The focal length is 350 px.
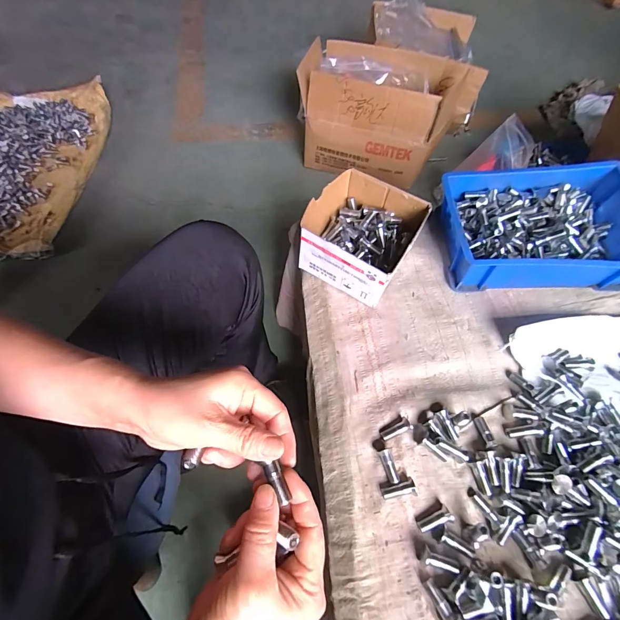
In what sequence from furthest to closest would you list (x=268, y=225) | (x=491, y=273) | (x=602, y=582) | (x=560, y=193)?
1. (x=268, y=225)
2. (x=560, y=193)
3. (x=491, y=273)
4. (x=602, y=582)

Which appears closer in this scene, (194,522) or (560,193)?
(560,193)

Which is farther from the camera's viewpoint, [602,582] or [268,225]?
[268,225]

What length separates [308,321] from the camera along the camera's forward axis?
485 mm

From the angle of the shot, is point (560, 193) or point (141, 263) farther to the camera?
point (560, 193)

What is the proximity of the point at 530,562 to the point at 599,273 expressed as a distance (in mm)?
366

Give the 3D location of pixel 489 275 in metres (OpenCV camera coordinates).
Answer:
(0.242, -0.047, 0.467)

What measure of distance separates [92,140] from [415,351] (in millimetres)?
1232

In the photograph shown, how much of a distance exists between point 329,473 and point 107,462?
0.811ft

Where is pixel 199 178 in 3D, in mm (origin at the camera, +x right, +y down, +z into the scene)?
(-340, -407, 1066)

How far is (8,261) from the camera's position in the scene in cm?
85.4

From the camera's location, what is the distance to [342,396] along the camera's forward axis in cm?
41.8

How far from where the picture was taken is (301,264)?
49.9 centimetres

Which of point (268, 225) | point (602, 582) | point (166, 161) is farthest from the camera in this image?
point (166, 161)

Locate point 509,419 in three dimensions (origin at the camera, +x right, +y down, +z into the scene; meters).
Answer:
(0.238, 0.131, 0.413)

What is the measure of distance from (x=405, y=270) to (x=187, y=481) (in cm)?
53.5

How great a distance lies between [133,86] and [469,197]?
4.632 feet

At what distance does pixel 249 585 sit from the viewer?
0.20 meters

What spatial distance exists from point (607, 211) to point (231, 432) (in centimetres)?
61.1

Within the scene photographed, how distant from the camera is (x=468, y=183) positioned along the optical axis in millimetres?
533

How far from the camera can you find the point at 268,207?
1.02 m

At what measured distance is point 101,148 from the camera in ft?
3.64

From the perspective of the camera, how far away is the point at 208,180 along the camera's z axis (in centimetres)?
106.5
